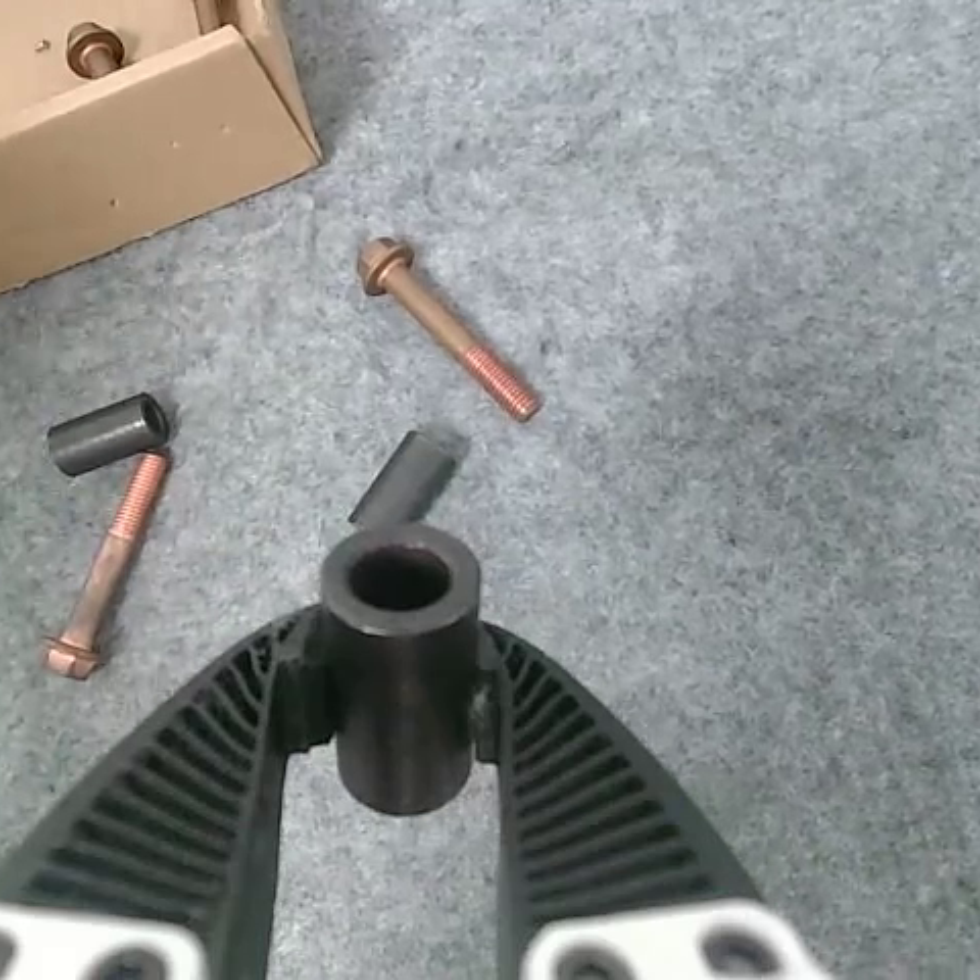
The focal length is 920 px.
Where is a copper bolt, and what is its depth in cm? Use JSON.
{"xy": [74, 658], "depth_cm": 28.1}
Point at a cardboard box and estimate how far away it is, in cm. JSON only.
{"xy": [56, 168], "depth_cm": 28.1}
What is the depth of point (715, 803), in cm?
25.3
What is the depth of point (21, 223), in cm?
30.1
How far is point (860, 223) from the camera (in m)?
0.280
